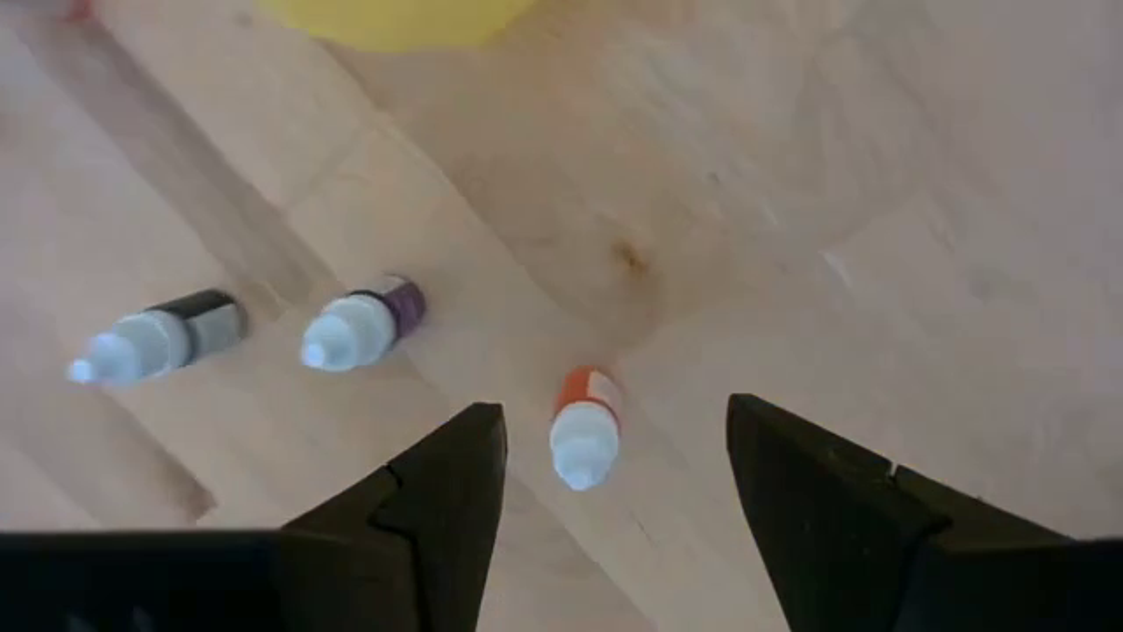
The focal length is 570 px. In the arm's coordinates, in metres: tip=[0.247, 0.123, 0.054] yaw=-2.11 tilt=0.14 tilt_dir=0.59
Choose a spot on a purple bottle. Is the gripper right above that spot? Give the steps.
Purple bottle: pixel (360, 327)
Where the gripper would land: (627, 324)
Offset right in the picture: about -0.061 m
Offset up in the picture: about 0.009 m
Picture right, in the arm's axes = (cos(yaw), sin(yaw)) = (cos(-2.11), sin(-2.11)) = (-0.513, -0.858)
Picture up, in the arm's axes = (-sin(yaw), cos(yaw)) = (0.858, -0.513)
Move = offset right * picture right + offset up * picture up = -0.061 * (-0.513, -0.858) + 0.009 * (0.858, -0.513) = (0.039, 0.048) m
Target = tip + move = (0.247, 0.123) + (0.039, 0.048) = (0.286, 0.171) m
Length of the move = sqrt(0.039^2 + 0.048^2) = 0.062 m
Lined up (within 0.02 m)? 0.062 >= 0.02, so no
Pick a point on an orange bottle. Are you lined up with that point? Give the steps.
Orange bottle: pixel (585, 427)
Where the gripper would land: (627, 324)
Offset right in the picture: about -0.008 m
Offset up in the picture: about -0.013 m
Picture right, in the arm's axes = (cos(yaw), sin(yaw)) = (cos(-2.11), sin(-2.11)) = (-0.513, -0.858)
Picture up, in the arm's axes = (-sin(yaw), cos(yaw)) = (0.858, -0.513)
Move = offset right * picture right + offset up * picture up = -0.008 * (-0.513, -0.858) + (-0.013) * (0.858, -0.513) = (-0.007, 0.014) m
Target = tip + move = (0.247, 0.123) + (-0.007, 0.014) = (0.240, 0.137) m
Length of the move = sqrt((-0.007)^2 + 0.014^2) = 0.016 m
Lined up (within 0.02 m)? 0.016 < 0.02, so yes
